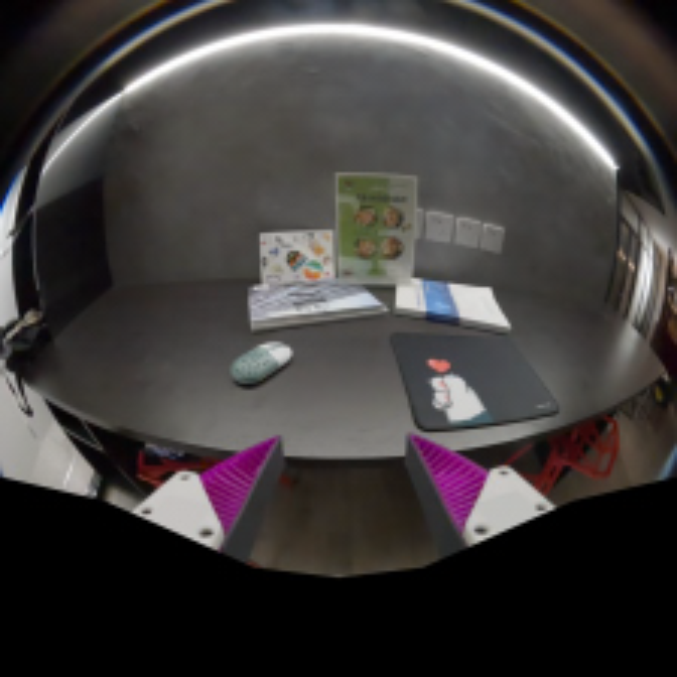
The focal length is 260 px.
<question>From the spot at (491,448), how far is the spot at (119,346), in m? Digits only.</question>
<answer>0.722</answer>
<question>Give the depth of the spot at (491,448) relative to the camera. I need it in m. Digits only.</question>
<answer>0.295</answer>
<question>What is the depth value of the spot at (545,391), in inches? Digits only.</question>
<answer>14.6</answer>
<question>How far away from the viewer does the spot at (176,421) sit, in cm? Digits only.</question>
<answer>29.9</answer>
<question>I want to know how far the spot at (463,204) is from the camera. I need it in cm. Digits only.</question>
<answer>67.4</answer>
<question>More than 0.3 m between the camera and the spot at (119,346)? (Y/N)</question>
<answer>Y.</answer>
